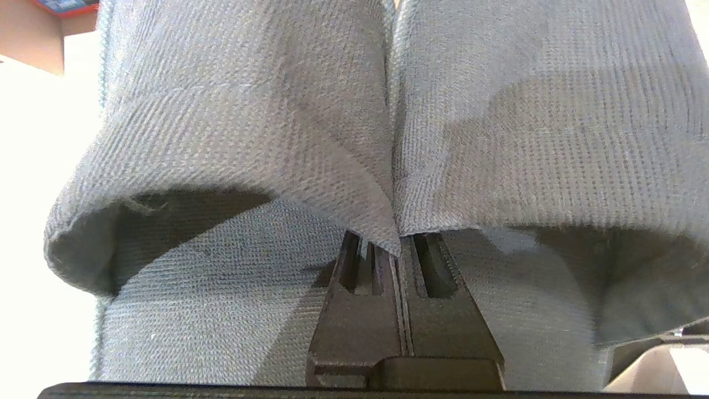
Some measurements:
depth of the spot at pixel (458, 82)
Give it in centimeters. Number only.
13.0

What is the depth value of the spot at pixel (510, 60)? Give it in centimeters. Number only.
12.9

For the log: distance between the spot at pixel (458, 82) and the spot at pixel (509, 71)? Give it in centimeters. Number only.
1.8

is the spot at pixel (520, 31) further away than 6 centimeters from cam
yes

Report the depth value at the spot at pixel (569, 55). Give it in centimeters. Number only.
12.5

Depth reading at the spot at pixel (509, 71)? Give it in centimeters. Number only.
12.7

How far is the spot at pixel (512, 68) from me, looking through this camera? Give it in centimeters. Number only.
12.7

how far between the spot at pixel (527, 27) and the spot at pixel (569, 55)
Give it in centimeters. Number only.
1.9

